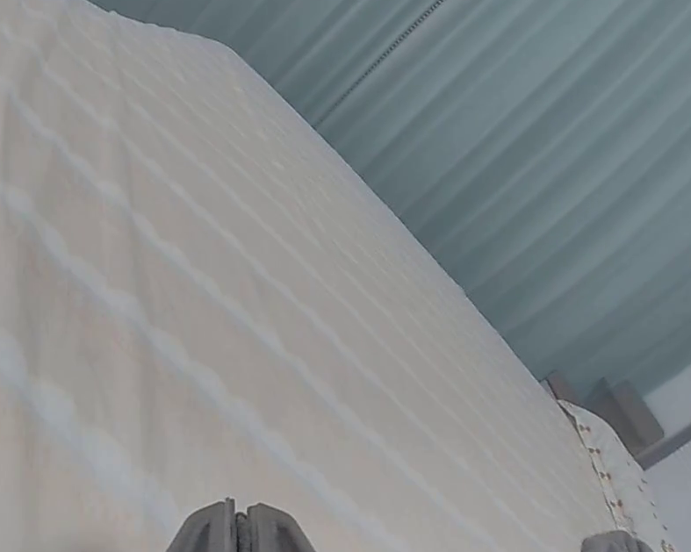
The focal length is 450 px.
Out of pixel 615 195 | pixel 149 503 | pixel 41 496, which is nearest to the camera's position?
pixel 41 496

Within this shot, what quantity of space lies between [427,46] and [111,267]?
1367 millimetres

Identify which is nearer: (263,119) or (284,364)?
(284,364)

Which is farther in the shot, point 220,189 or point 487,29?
point 487,29

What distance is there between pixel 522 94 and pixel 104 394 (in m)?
1.500

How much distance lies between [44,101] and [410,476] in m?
0.402

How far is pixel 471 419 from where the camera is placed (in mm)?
579

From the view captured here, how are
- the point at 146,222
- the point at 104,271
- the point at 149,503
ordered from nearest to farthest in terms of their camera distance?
the point at 149,503 < the point at 104,271 < the point at 146,222

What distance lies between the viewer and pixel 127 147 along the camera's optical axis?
1.067ft

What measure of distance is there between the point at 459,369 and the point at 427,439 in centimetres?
29.3

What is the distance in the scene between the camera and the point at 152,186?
31.7 centimetres

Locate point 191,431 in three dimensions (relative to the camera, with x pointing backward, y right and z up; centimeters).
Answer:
(-20.0, -7.0, -7.4)

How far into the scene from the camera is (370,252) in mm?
727

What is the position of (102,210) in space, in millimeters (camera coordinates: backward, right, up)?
(-249, -146, 41)

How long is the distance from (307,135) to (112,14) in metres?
0.537

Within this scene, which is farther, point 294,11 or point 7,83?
point 294,11

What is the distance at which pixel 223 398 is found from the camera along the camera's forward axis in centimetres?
23.3

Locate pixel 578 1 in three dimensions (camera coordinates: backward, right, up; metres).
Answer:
(-1.248, 0.752, 0.826)

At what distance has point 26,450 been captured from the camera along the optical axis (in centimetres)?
12.7

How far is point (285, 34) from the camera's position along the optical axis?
134.5 cm

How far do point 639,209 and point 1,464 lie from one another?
5.862ft

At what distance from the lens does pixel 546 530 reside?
1.808 ft

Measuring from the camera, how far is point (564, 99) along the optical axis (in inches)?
53.62
